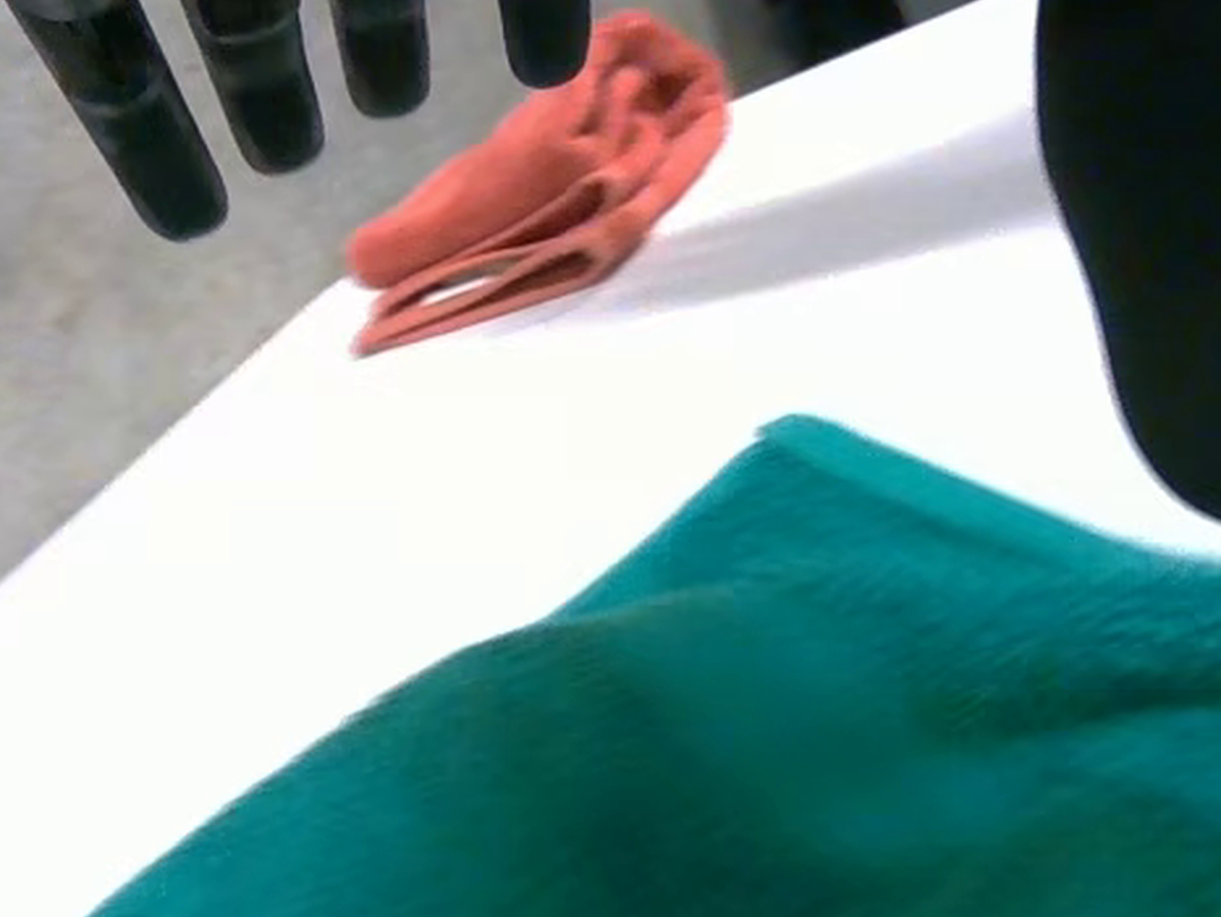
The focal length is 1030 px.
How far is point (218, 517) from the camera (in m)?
0.52
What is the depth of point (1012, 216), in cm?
33.7
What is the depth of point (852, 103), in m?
0.53
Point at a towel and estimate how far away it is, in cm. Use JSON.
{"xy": [541, 213], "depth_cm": 53.7}
